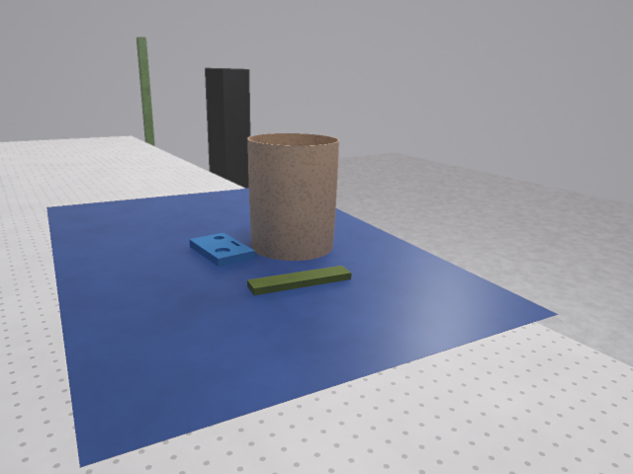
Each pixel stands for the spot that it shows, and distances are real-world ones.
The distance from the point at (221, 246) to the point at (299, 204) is 112 mm.
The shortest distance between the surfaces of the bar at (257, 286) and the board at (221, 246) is 66 mm.
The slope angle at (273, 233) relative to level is 88°.
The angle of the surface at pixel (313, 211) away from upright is 1°.
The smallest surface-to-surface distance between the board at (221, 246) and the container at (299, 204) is 10 mm.
